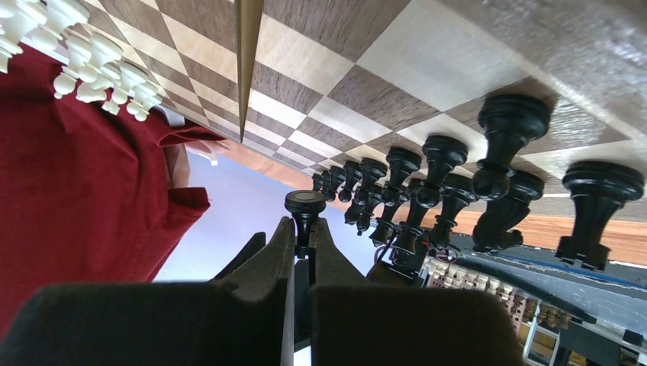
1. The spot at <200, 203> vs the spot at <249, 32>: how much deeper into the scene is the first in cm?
Approximately 37.3 cm
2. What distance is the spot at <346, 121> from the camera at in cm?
Approximately 13.6 cm
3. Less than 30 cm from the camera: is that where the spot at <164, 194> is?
Nope
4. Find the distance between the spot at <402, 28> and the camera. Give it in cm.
Approximately 6.9 cm
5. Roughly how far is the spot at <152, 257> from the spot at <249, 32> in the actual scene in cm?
Approximately 43.8 cm
